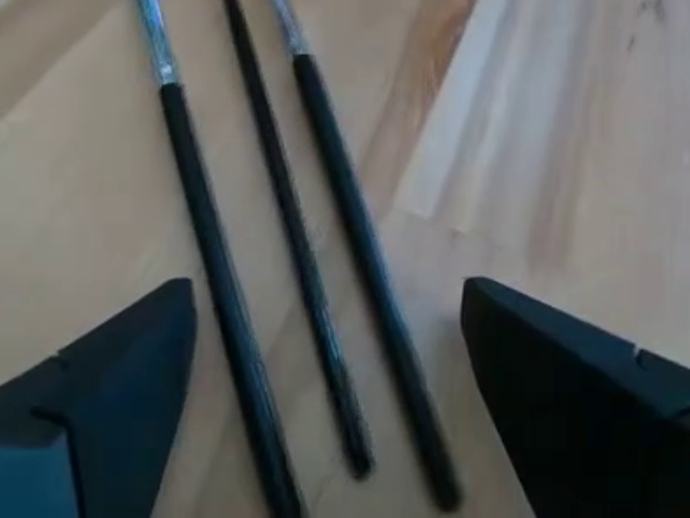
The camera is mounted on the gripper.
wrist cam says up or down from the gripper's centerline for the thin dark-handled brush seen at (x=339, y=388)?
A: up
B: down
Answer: B
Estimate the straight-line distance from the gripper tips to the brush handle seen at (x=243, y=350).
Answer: 0.020 metres
